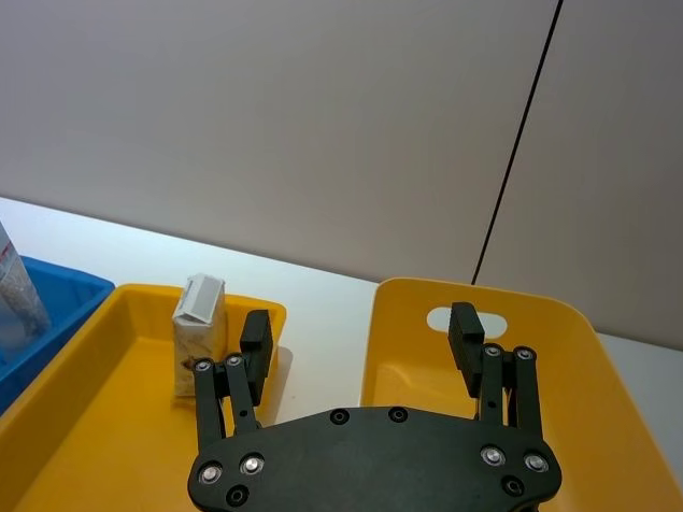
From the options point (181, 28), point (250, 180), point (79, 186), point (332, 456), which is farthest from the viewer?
point (79, 186)

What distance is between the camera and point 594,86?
0.409 meters

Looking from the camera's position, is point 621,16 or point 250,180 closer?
point 621,16

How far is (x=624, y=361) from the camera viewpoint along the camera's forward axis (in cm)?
52.1

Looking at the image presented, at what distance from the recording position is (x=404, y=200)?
1.745ft

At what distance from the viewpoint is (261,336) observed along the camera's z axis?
163mm

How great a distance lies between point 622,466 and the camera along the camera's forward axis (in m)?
0.317

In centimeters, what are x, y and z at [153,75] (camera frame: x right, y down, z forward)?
(-23.2, -22.3, 52.0)

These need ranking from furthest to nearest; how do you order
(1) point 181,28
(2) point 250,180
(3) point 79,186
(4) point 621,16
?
(3) point 79,186
(2) point 250,180
(1) point 181,28
(4) point 621,16

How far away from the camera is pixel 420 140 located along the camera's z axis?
0.484 metres

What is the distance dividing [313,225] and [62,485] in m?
0.386

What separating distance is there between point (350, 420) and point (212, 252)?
1.737 ft

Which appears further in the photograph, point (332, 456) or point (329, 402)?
point (329, 402)

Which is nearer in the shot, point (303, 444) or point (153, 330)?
point (303, 444)

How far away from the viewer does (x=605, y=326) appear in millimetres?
556

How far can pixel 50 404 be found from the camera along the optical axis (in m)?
0.347

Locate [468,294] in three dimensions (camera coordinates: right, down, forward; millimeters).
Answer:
(122, 37, 405)

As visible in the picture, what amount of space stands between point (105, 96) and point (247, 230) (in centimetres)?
25.3

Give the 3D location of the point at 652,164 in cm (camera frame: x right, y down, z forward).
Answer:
(31.8, -9.4, 42.7)

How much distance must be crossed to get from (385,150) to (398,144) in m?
0.017

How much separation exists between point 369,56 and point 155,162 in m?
0.336

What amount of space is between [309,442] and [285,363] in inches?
14.43

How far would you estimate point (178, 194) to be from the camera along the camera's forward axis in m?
0.615
